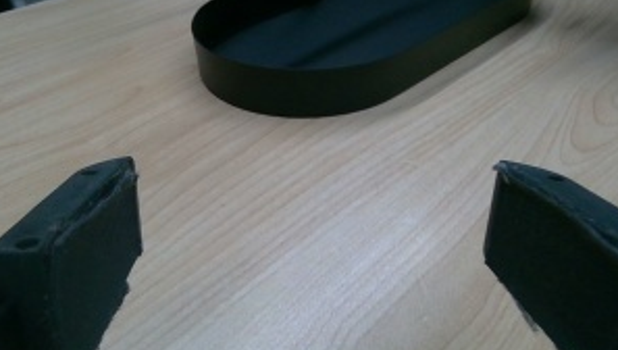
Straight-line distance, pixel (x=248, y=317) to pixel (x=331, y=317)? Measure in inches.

1.2 inches.

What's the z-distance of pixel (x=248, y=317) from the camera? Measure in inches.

6.4 inches.

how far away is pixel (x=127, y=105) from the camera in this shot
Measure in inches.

10.6 inches.

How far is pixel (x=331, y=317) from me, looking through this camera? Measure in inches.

6.4 inches.

